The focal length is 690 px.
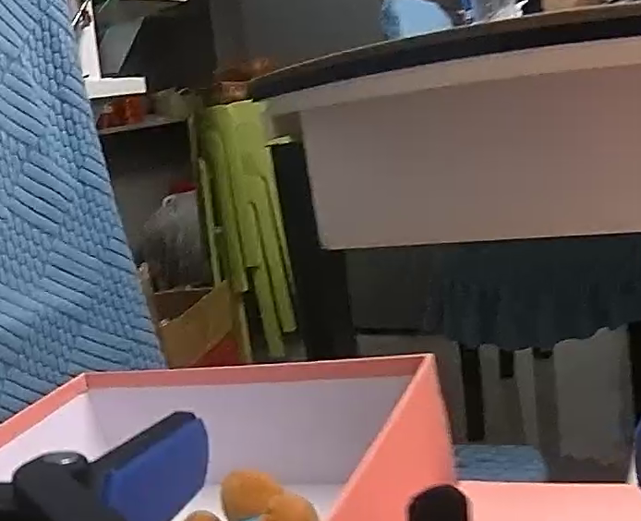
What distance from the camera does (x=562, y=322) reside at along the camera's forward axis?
1.195 m

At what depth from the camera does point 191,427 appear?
12.8cm

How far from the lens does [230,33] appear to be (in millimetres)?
2134

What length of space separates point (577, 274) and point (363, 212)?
628 mm

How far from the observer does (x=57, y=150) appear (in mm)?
605

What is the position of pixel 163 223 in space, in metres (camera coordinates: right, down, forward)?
(-0.567, -0.133, 2.452)

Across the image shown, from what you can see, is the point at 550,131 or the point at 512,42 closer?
the point at 512,42

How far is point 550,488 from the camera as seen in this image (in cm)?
41.2

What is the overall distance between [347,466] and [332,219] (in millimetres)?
281

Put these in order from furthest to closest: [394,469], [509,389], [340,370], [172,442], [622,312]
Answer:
[509,389] > [622,312] > [340,370] > [394,469] > [172,442]

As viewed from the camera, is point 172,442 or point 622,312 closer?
point 172,442

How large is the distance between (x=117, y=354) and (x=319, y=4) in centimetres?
154.9

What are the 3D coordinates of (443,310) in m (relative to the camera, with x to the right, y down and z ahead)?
(0.235, 0.097, 1.311)

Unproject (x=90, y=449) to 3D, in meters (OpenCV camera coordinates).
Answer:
(-0.211, 0.168, 0.586)

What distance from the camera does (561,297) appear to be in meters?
1.186

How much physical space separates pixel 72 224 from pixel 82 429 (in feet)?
0.604

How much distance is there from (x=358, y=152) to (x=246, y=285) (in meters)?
1.248

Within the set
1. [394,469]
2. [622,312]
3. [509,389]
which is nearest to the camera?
[394,469]

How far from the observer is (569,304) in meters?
1.181

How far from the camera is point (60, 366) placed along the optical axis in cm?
57.9

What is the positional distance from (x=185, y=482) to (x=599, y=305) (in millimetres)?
1152

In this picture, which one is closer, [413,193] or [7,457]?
[7,457]

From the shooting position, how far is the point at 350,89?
0.595 meters
